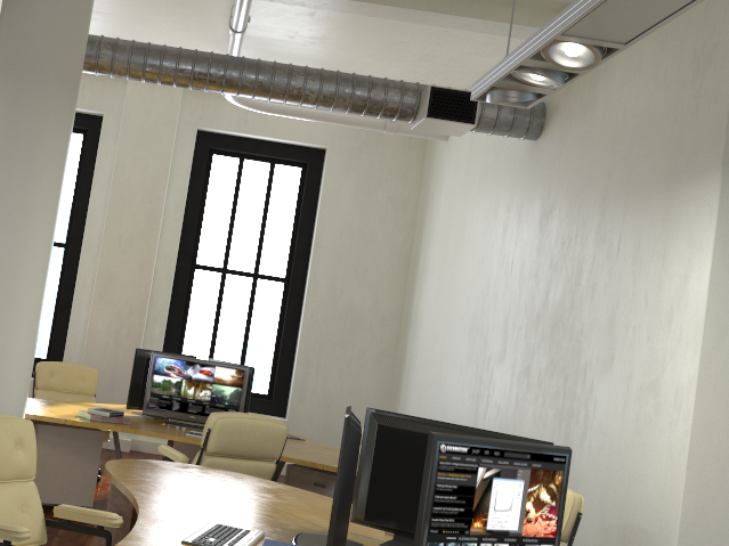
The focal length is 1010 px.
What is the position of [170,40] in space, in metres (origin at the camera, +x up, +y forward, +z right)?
(2.41, 10.25, -1.97)

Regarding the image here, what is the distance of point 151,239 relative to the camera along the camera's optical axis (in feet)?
38.3

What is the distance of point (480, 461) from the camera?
12.4ft

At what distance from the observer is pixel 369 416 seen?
460 centimetres

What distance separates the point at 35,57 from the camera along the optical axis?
17.5ft

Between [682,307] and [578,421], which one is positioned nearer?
[682,307]

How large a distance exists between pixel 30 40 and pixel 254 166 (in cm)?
1475

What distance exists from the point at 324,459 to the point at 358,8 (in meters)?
3.61

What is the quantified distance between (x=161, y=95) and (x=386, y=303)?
3655 millimetres

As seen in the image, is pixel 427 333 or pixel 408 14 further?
pixel 427 333

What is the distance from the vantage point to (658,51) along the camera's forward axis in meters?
6.64

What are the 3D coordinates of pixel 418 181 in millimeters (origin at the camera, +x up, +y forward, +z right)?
(1098, 12539, 613)

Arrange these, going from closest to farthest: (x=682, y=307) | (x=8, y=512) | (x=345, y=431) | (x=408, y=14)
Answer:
(x=345, y=431) < (x=8, y=512) < (x=682, y=307) < (x=408, y=14)

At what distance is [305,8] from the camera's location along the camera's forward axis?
29.2 feet

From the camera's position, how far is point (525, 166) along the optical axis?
879cm

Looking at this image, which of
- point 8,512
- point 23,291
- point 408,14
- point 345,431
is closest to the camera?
point 345,431

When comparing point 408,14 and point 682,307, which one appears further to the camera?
point 408,14

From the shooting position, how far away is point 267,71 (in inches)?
319

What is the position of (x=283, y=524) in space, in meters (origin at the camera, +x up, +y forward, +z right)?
(-1.09, 4.42, -0.35)

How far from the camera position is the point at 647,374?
611 cm

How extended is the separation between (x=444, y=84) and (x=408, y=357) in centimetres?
304

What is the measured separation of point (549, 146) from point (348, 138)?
446cm

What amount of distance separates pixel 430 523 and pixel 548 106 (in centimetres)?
547
